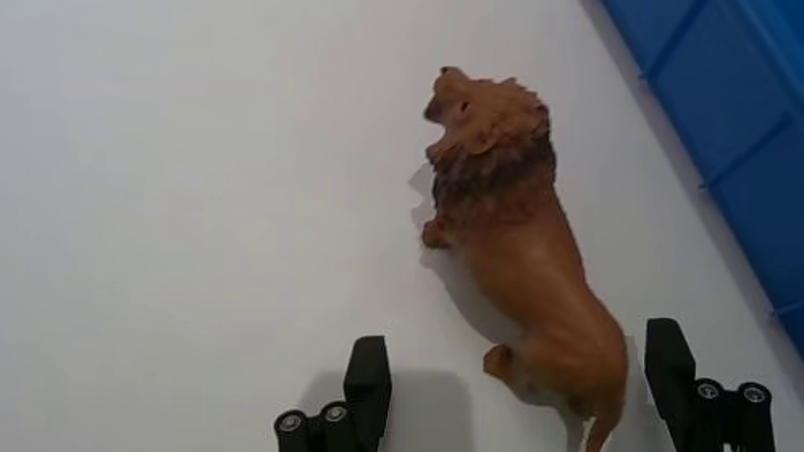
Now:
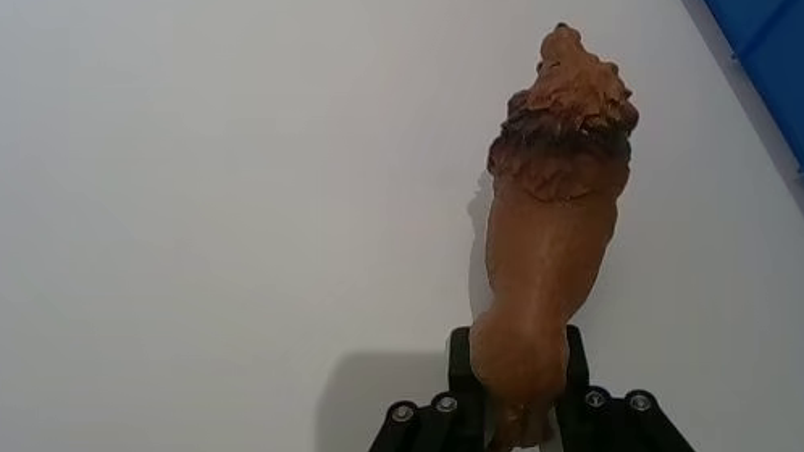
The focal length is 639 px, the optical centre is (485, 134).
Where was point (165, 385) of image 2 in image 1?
[61, 423]
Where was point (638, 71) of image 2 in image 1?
[556, 93]
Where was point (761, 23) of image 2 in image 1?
[663, 46]
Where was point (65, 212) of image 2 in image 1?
out of view
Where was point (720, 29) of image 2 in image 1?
[629, 51]
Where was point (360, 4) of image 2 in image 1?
[273, 30]
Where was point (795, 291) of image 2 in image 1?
[698, 303]
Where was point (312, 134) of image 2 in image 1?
[221, 162]
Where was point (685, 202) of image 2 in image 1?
[593, 220]
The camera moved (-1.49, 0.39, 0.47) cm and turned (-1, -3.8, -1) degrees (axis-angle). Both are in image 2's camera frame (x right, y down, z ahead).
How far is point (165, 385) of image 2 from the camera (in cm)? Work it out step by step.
In image 1: (61, 423)
Lens distortion: small
Corrected for the turn = (61, 423) rotated by (1, 3.8, 1) degrees = (118, 392)
Disparity in x = 118 - 165 = -47 px
Pixels from centre = 118 - 485 = -367 px
Depth = (focal length × move right - pixels from centre × move ahead) / disparity = (639 × (-1.49) - (-367) × 0.47) / (-47) = (-952.11 - (-172.49)) / (-47) = -779.62 / (-47) = 16.6 cm
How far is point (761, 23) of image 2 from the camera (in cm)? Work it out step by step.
In image 1: (663, 46)
Lens distortion: small
Corrected for the turn = (663, 46) rotated by (1, 3.8, 1) degrees = (712, 36)
Disparity in x = 712 - 761 = -49 px
Pixels from centre = 712 - 485 = 227 px
Depth = (focal length × move right - pixels from centre × move ahead) / disparity = (639 × (-1.49) - 227 × 0.47) / (-49) = (-952.11 - 106.69) / (-49) = -1058.8 / (-49) = 21.6 cm
